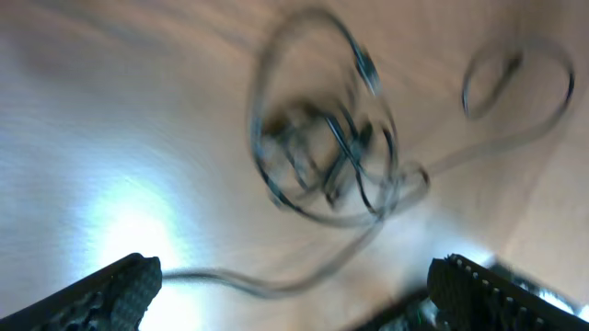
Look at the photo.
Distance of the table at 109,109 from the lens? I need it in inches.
6.7 in
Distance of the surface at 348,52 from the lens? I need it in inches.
10.0 in
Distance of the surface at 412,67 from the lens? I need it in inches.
12.3 in
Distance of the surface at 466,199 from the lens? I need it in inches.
21.8 in
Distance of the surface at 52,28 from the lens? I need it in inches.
5.6 in
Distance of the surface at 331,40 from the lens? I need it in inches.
9.4 in
